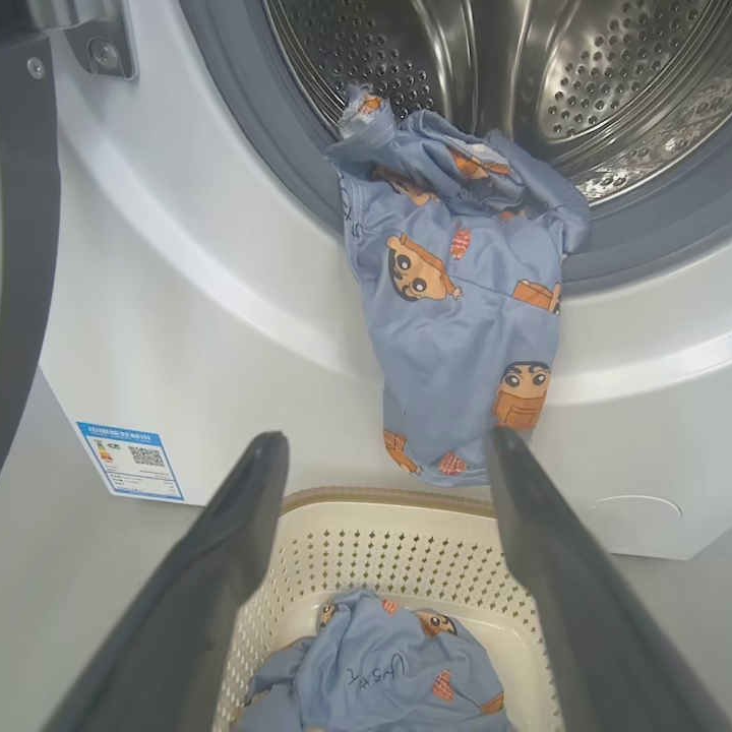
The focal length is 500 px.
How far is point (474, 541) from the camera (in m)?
0.40
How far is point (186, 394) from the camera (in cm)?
34.7
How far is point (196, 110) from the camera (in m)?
0.23
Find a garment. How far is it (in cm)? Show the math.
Location: (393, 672)
Edge pixels: (267, 659), (488, 659)
Apparent span = 488 - 267 = 221 px
True span ≈ 17.4 cm
Depth = focal length × true span / apparent span = 500 × 17.4 / 221 = 39.4 cm
